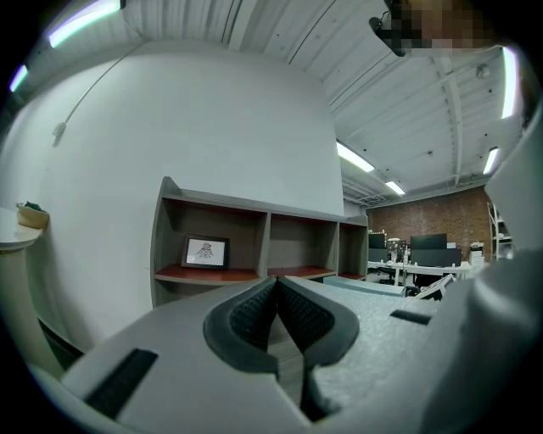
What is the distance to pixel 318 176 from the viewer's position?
673mm

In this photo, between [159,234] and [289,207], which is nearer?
[159,234]

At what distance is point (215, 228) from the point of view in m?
0.432

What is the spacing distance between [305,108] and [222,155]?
0.716 metres

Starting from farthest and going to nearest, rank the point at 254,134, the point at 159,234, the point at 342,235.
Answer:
the point at 342,235 > the point at 254,134 > the point at 159,234

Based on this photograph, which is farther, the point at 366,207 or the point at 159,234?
the point at 366,207

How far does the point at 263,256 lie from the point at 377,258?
101.50 inches

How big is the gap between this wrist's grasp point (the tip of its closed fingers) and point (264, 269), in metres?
0.270

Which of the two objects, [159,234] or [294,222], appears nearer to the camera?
[159,234]

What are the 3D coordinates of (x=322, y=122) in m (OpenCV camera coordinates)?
(0.374, -0.691, 0.790)

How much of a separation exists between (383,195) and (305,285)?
560.6 cm

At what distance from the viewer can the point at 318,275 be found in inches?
16.66

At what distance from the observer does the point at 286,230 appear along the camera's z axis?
0.539 m

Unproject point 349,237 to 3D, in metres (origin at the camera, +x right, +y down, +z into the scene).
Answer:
(0.450, 0.130, 0.670)

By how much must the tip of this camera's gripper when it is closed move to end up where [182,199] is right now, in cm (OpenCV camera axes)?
(-24.4, -9.5, 18.6)

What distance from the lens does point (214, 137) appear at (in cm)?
47.1

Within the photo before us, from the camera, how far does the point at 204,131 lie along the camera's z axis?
1.499ft

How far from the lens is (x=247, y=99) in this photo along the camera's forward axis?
560 mm

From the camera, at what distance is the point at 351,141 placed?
73.78 inches

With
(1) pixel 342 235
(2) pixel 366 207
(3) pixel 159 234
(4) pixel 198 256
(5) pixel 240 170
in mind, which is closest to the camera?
(3) pixel 159 234

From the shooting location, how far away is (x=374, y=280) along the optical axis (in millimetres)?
2707

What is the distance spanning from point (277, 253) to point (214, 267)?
0.250 m

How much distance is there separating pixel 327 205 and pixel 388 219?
5.492m

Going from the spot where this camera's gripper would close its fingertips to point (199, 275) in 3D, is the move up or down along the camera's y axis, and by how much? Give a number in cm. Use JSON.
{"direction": "down", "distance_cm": 11.6}

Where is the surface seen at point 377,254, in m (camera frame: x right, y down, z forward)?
(1.938, 0.724, 1.902)

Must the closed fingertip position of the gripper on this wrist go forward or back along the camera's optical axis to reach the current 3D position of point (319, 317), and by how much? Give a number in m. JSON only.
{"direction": "back", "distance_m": 0.050}

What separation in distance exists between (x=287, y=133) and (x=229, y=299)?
761 millimetres
